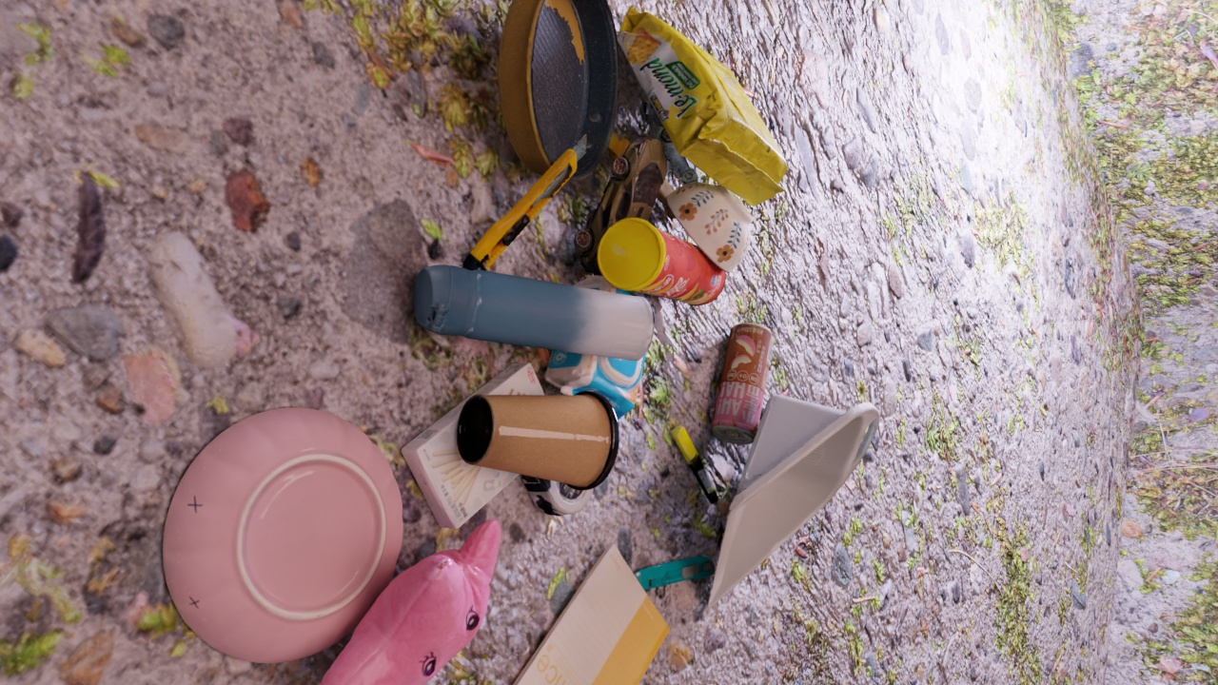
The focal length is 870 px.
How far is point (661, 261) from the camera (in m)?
0.907
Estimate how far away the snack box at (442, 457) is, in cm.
80.7
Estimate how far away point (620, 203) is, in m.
0.894
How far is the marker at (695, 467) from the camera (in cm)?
105.4
